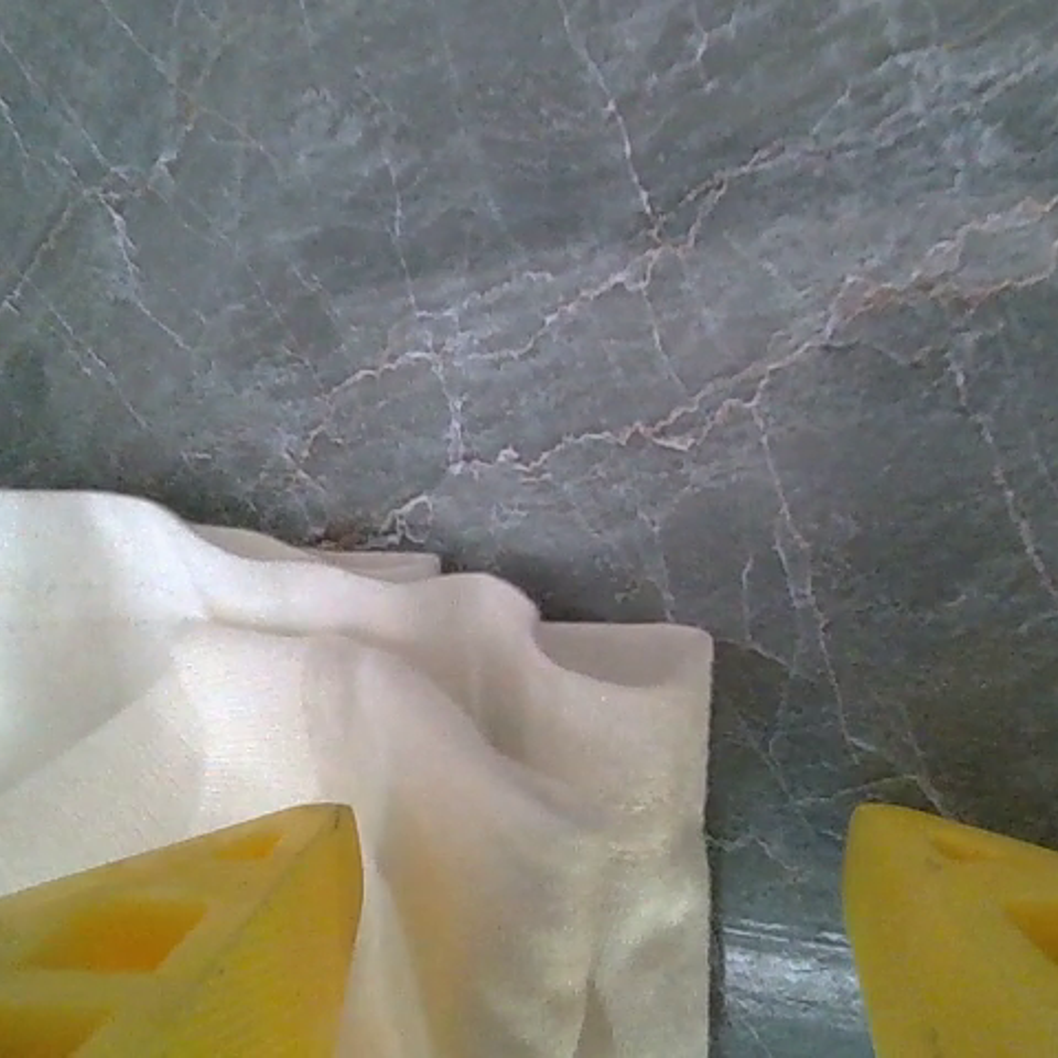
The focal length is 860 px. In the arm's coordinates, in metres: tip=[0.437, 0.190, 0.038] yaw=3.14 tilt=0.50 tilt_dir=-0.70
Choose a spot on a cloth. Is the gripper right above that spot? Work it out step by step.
Cloth: pixel (117, 677)
Where the gripper would land: (634, 807)
Error right in the picture ≈ -0.082 m
Error up in the picture ≈ 0.007 m
Picture right, in the arm's axes = (cos(yaw), sin(yaw)) = (cos(3.14), sin(3.14)) = (-1.000, 0.002)
Picture up, in the arm's axes = (-sin(yaw), cos(yaw)) = (-0.002, -1.000)
Move = error right × picture right + error up × picture up = -0.082 × (-1.000, 0.002) + 0.007 × (-0.002, -1.000) = (0.082, -0.007) m
New position = tip + move = (0.437, 0.190) + (0.082, -0.007) = (0.519, 0.183) m
Distance to move = √(0.082² + (-0.007)²) = 0.082 m
Lined up (within 0.02 m)? 0.082 ≥ 0.02, so no
